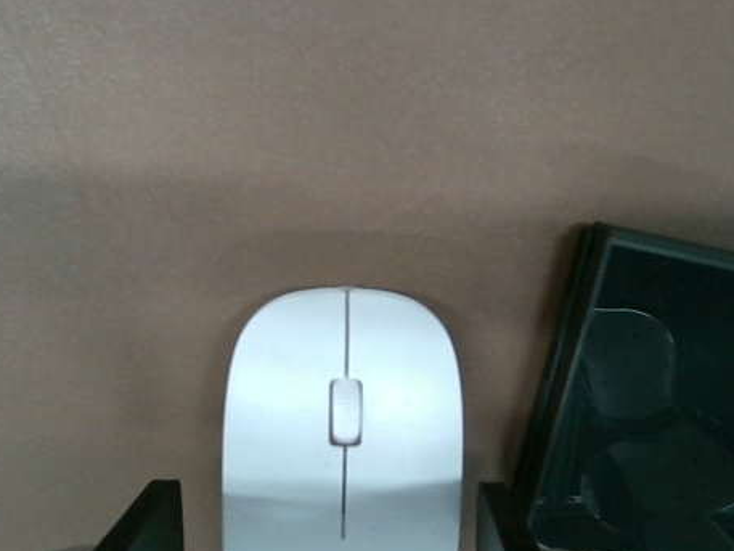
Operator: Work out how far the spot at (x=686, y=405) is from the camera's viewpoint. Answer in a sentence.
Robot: From the lens, the spot at (x=686, y=405) is about 153 millimeters away.
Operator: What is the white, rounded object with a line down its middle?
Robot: It is a computer mouse with a scroll wheel.
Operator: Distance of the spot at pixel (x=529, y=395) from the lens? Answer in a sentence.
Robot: The spot at pixel (x=529, y=395) lies at roughly 163 millimeters from the camera.
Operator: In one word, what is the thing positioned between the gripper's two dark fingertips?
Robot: Mouse
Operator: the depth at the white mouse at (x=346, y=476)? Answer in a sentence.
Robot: The distance from the camera to the white mouse at (x=346, y=476) is 142 millimeters.
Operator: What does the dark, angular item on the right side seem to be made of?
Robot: It seems to be made of glossy black plastic.
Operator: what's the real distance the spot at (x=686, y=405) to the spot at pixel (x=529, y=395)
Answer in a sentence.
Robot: The estimated distance from the spot at pixel (x=529, y=395) to the spot at (x=686, y=405) is 38 millimeters.
